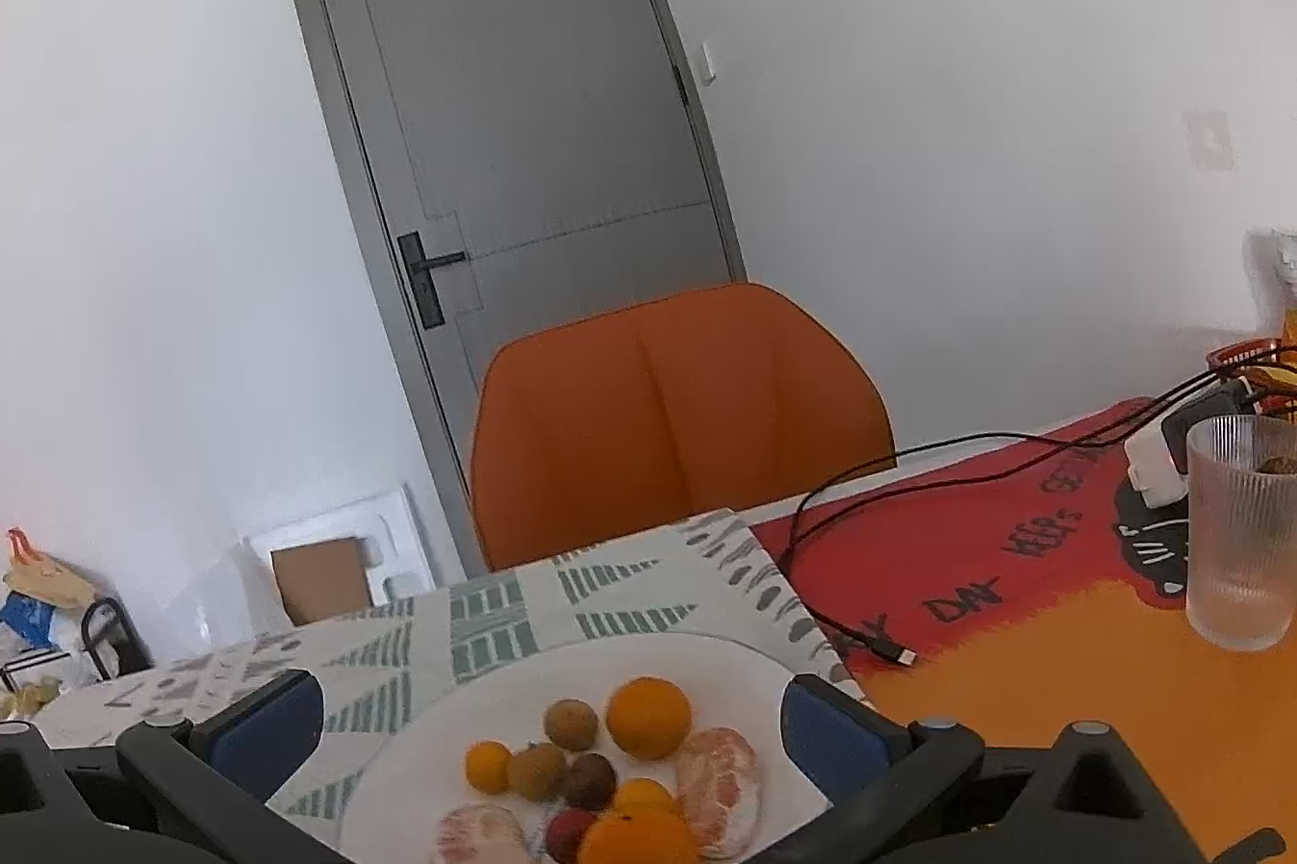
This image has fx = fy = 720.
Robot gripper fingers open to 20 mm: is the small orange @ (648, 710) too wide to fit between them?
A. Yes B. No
A. Yes
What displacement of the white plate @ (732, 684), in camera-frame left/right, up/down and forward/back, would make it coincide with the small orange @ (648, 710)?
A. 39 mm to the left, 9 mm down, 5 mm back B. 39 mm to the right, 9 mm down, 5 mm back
A. 39 mm to the left, 9 mm down, 5 mm back
